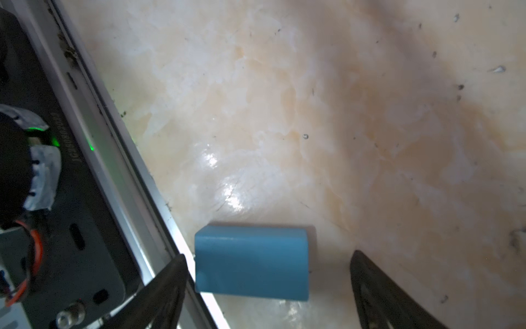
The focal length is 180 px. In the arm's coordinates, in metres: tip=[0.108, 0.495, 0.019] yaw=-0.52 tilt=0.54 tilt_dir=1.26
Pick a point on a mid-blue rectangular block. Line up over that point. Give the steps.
Mid-blue rectangular block: at (251, 261)
Spot straight below the gripper: (265, 266)
Error right in the image ≈ -0.006 m
Error up in the image ≈ 0.005 m
Image right, in the arm's axes = (cos(yaw), sin(yaw)) = (cos(-0.52), sin(-0.52)) = (0.868, -0.497)
Image up, in the arm's axes = (-sin(yaw), cos(yaw)) = (0.497, 0.868)
Move = error right × image right + error up × image up = -0.006 × (0.868, -0.497) + 0.005 × (0.497, 0.868) = (-0.003, 0.007) m
Target = tip + move = (0.108, 0.495) + (-0.003, 0.007) = (0.105, 0.502) m
Length of the move = √((-0.003)² + 0.007²) = 0.008 m
Already lined up (within 0.02 m)? 0.008 < 0.02, so yes
